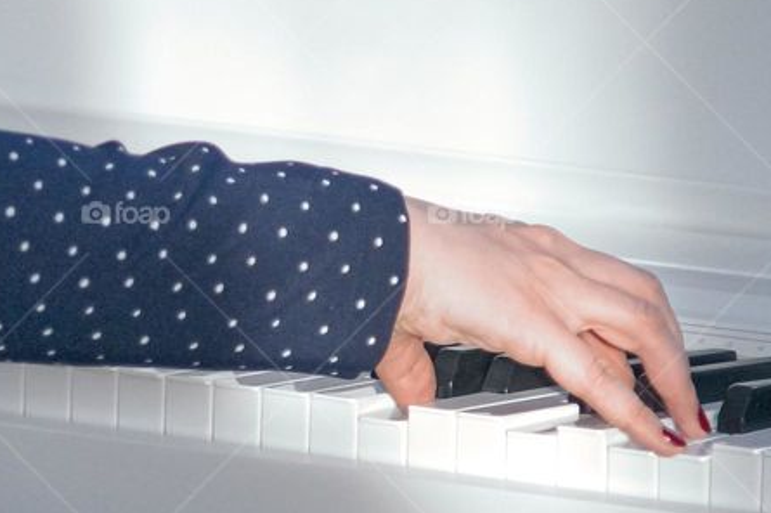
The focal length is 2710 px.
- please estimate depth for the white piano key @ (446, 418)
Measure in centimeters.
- Looks like 119.9 centimeters.
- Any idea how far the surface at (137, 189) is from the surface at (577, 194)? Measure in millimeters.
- 433 millimeters
